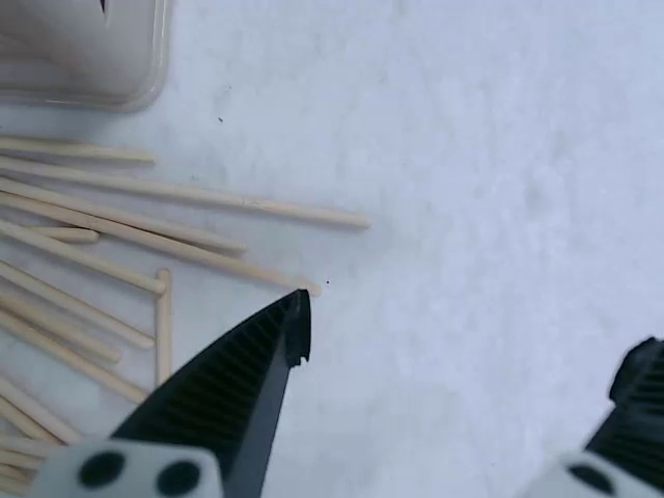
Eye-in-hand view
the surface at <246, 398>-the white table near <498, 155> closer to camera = the surface at <246, 398>
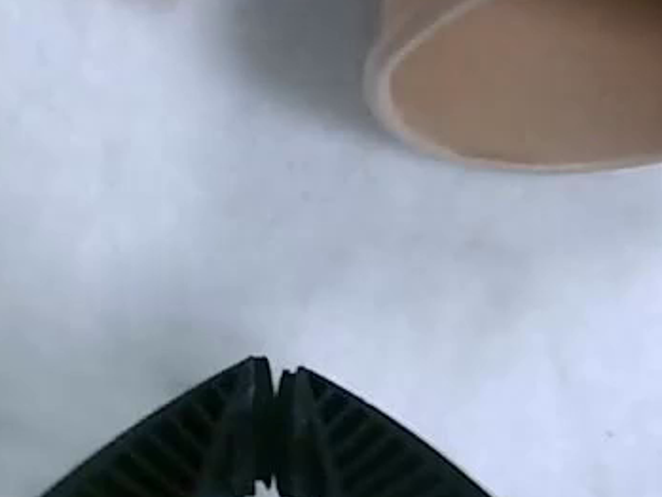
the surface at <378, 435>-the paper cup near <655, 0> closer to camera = the surface at <378, 435>
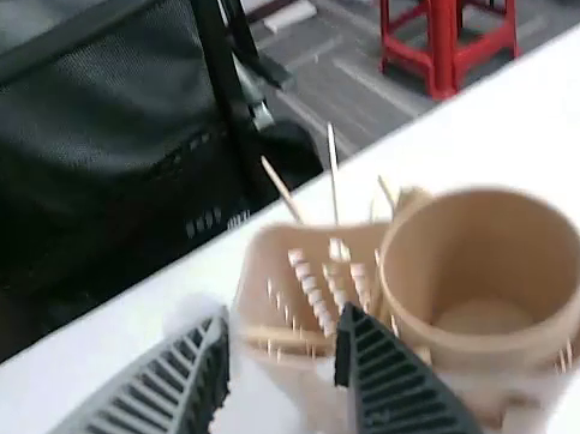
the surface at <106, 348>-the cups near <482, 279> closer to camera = the cups near <482, 279>
